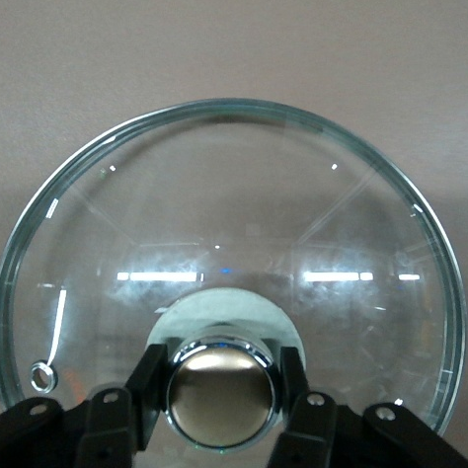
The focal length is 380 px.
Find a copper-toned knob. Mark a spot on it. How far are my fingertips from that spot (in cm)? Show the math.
Where the fingertips would meet: pixel (222, 379), depth ≈ 16.4 cm
Copper-toned knob: pixel (221, 392), depth ≈ 13.0 cm
Forward = object depth − fingertip depth = 13.0 − 16.4 = -3.4 cm
Right of the fingertips ≈ 0.2 cm
Down from the fingertips ≈ -0.9 cm
Straight-line distance = √(forward² + right² + down²) = √((-3.4)² + 0.2² + (-0.9)²) = 3.5 cm
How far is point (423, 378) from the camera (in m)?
0.210
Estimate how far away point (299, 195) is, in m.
0.206
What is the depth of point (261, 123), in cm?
20.2
